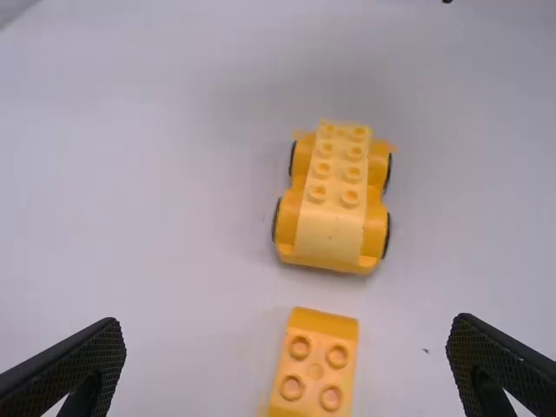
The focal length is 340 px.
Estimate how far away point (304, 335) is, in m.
0.15
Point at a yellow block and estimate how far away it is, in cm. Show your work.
Pixel: (314, 382)
Edge pixels: (279, 361), (354, 374)
Span in pixels = √((354 − 279)² + (374 − 361)²) = 76 px
Actual span ≈ 3.1 cm
Depth = focal length × actual span / span in pixels = 340 × 3.1 / 76 = 13.9 cm
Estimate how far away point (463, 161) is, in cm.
23.5
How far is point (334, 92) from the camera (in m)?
0.29
